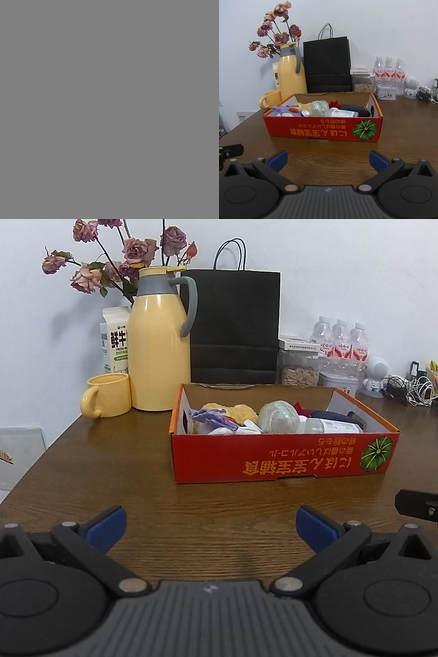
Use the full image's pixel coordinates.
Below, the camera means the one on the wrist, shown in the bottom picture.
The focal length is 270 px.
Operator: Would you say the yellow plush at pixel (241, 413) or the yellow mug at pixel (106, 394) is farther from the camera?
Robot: The yellow mug is the farther one.
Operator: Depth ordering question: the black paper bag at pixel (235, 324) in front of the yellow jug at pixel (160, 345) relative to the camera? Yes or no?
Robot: No.
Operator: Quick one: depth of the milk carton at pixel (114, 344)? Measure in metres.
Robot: Looks like 0.569 metres.
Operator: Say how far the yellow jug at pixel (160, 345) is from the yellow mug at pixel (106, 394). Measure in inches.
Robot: It's about 5.9 inches.
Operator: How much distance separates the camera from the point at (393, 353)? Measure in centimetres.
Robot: The camera is 75.8 centimetres from the point at (393, 353).
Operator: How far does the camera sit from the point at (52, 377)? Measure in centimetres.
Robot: Maybe 76.8 centimetres.
